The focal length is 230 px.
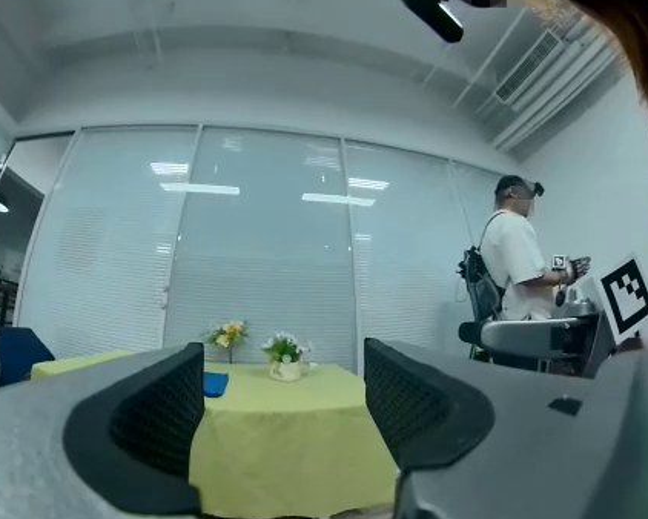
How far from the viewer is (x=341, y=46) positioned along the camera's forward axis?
1825 millimetres

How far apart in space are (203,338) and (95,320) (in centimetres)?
67.3

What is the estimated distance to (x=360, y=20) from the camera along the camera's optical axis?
1.469m

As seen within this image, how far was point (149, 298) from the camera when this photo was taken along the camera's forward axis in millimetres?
1063

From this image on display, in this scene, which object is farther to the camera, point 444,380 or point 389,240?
point 389,240

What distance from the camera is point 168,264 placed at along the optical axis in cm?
113.1

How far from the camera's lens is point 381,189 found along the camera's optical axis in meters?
1.694

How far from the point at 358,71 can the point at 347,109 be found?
73.0cm

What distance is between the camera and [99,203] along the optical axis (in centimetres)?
104.5

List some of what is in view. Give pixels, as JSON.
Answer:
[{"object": "frosted glass wall", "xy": [260, 249]}, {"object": "white shirt", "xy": [522, 260]}]

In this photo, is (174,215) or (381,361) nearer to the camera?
(381,361)

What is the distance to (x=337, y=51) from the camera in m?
1.871

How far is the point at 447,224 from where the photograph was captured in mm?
1816

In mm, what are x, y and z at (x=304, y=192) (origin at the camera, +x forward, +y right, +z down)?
(1493, -120, -443)

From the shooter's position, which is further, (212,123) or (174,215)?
(212,123)

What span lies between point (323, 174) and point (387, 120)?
964mm

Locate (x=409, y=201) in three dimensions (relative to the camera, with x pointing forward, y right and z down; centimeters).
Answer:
(174.6, 66.7, -43.1)

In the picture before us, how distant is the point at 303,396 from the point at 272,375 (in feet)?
0.829
